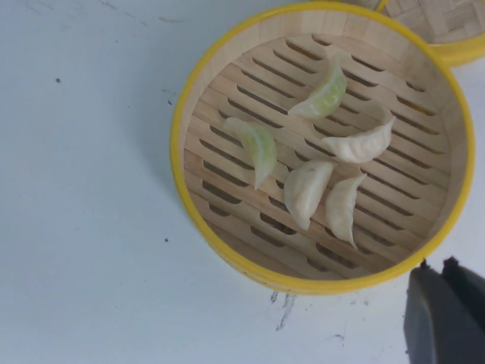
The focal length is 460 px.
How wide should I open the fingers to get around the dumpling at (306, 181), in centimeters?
It measures about 3.0 centimeters.
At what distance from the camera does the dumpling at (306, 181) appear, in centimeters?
Around 33.5 centimeters.
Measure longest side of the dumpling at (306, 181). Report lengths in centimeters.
I make the dumpling at (306, 181) about 4.6 centimeters.
